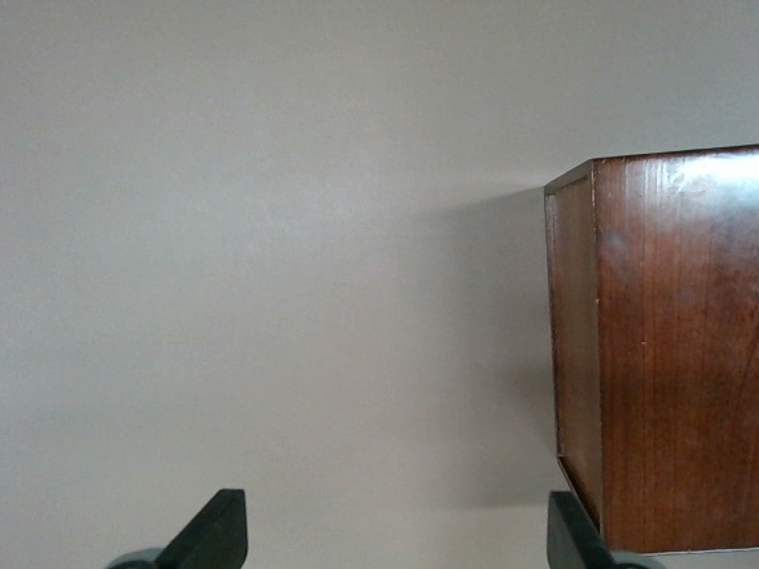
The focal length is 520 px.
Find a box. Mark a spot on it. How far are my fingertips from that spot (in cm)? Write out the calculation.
Where the fingertips would meet: pixel (396, 518), depth ≈ 16.4 cm
Box: pixel (717, 345), depth ≈ 41.8 cm
Ahead = object depth − fingertip depth = 41.8 − 16.4 = 25.4 cm
Right of the fingertips ≈ 24.6 cm
Down from the fingertips ≈ -4.5 cm
Straight-line distance = √(ahead² + right² + down²) = √(25.4² + 24.6² + (-4.5)²) = 35.6 cm
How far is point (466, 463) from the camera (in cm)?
66.2
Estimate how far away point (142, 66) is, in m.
0.603
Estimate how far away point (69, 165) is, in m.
0.624
